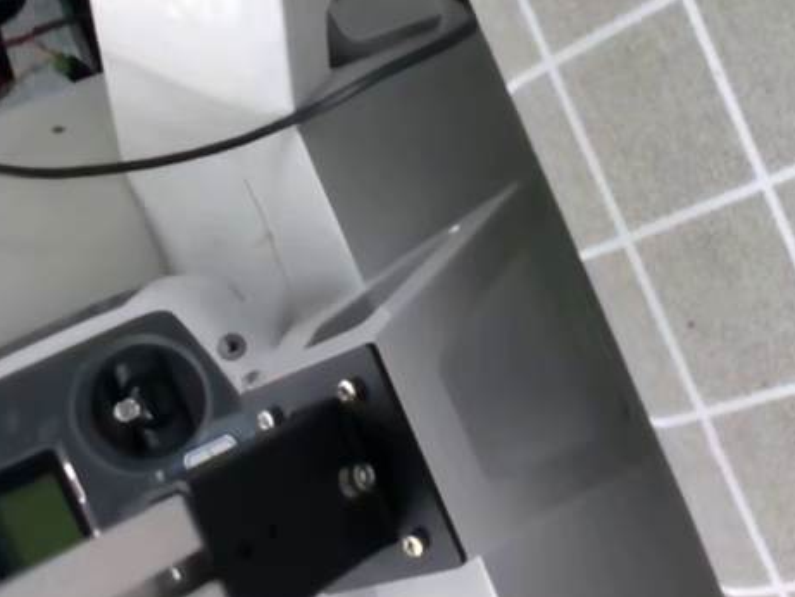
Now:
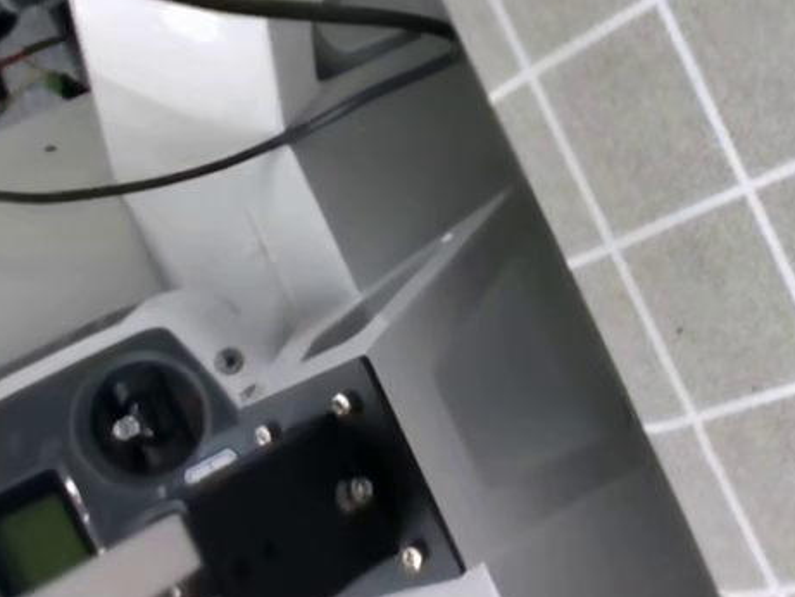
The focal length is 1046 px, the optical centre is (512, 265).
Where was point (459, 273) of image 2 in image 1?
[465, 265]
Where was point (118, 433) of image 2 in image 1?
[118, 416]
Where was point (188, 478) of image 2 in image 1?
[187, 463]
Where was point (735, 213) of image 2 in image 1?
[752, 208]
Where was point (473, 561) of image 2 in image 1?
[473, 552]
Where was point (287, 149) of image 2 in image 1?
[295, 132]
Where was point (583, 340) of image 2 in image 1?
[585, 338]
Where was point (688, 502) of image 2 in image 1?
[694, 498]
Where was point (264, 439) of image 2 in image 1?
[267, 423]
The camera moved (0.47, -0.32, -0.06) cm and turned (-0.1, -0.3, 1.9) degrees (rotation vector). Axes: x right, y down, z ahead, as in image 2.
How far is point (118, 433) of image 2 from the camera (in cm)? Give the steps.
Match in image 1: (118, 416)
Lens distortion: small
Without the rotation = (118, 416) rotated by (0.1, 0.3, -1.9) degrees = (130, 427)
Parallax in x = 130 - 118 = 12 px
Pixels from centre = 130 - 512 = -382 px
Depth = (focal length * move right - pixels from centre * move ahead) / parallax = (1046 * 0.47 - (-382) * (-0.06)) / 12 = (491.62 - 22.92) / 12 = 468.7 / 12 = 39.1 cm
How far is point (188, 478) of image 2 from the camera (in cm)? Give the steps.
Match in image 1: (187, 463)
Lens distortion: small
Without the rotation = (187, 463) rotated by (0.1, 0.3, -1.9) degrees = (200, 471)
Parallax in x = 200 - 188 = 12 px
Pixels from centre = 200 - 512 = -312 px
Depth = (focal length * move right - pixels from centre * move ahead) / parallax = (1046 * 0.47 - (-312) * (-0.06)) / 12 = (491.62 - 18.72) / 12 = 472.9 / 12 = 39.4 cm
